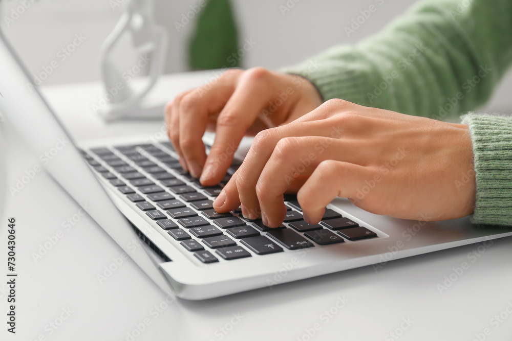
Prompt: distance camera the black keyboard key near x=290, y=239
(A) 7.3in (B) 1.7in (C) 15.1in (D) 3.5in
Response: (C)

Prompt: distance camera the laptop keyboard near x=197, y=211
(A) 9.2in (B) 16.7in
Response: (B)

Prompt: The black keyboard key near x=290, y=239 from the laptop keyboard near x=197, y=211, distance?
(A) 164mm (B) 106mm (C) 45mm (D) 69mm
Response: (D)

